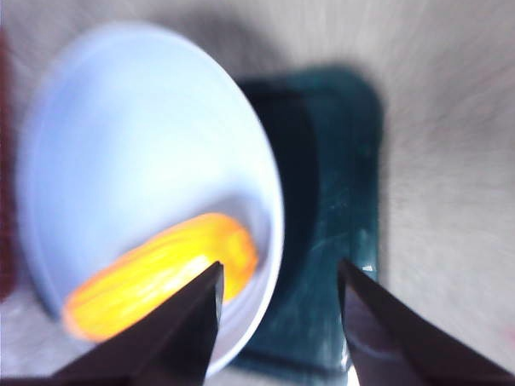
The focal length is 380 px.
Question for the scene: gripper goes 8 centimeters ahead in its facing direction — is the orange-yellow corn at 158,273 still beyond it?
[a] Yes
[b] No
b
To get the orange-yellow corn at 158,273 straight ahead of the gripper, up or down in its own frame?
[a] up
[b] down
b
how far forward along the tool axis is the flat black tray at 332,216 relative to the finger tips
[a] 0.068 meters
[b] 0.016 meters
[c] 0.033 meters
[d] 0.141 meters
a
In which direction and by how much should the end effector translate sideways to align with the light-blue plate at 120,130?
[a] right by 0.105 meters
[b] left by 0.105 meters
b
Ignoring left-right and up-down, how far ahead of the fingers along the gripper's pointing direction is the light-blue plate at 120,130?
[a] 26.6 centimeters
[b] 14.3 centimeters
b
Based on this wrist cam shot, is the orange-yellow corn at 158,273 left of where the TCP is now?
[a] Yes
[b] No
a
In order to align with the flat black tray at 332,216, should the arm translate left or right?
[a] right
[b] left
a
